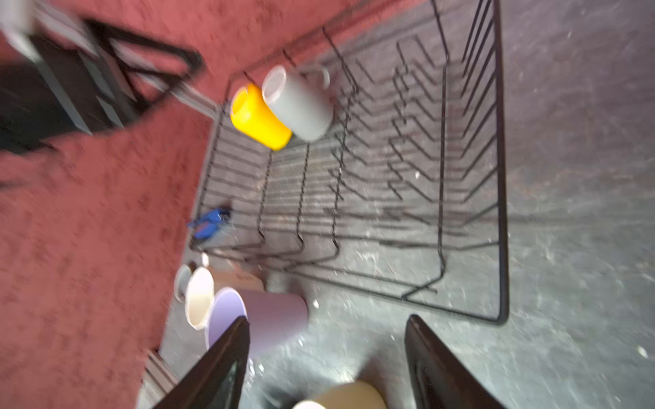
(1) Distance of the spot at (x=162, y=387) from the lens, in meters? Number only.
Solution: 0.568
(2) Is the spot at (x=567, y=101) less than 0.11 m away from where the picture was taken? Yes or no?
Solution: No.
